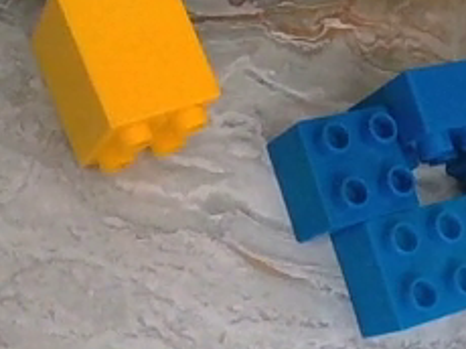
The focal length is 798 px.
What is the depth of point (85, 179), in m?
0.217
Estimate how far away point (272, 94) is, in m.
0.243
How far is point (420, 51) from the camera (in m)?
0.268
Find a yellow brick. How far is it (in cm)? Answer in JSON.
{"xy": [124, 62], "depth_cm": 19.3}
